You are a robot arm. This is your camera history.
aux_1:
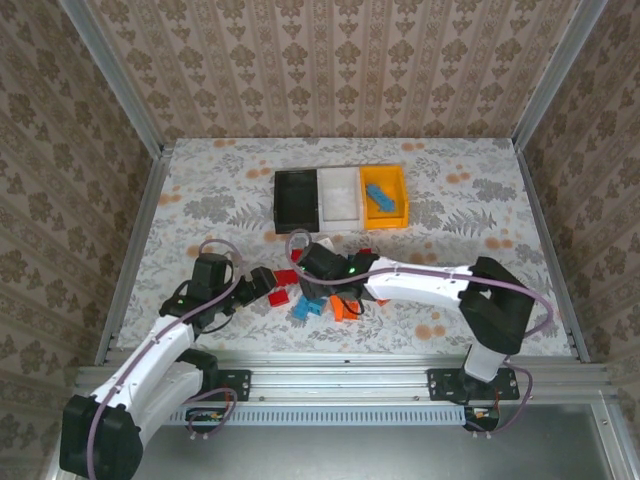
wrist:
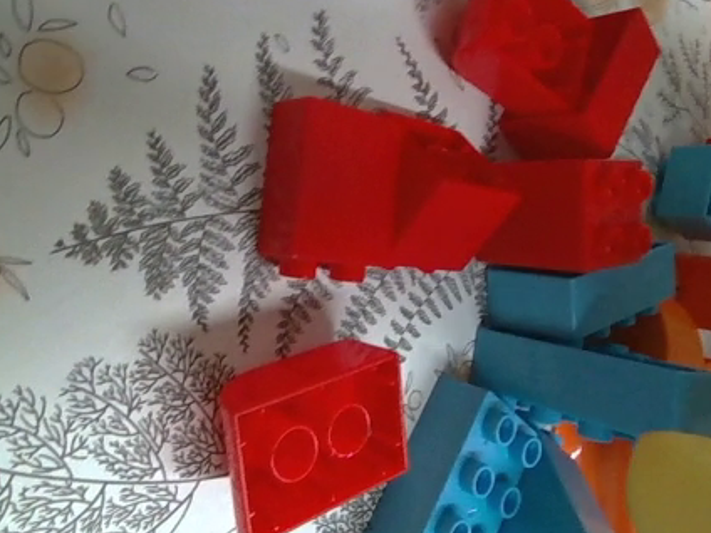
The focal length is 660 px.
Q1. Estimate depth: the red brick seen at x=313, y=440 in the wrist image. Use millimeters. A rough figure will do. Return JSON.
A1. {"estimate_mm": 151}

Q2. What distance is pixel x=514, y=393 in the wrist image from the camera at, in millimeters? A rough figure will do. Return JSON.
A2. {"estimate_mm": 209}

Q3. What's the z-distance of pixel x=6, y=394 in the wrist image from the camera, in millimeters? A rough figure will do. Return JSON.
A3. {"estimate_mm": 125}

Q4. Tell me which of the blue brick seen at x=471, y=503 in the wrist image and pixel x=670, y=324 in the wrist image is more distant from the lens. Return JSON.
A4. {"estimate": "pixel x=670, y=324 in the wrist image"}

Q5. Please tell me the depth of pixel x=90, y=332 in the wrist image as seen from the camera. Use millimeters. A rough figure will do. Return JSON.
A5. {"estimate_mm": 136}

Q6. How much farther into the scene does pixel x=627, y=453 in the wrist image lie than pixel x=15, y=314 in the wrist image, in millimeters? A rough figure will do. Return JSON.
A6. {"estimate_mm": 108}

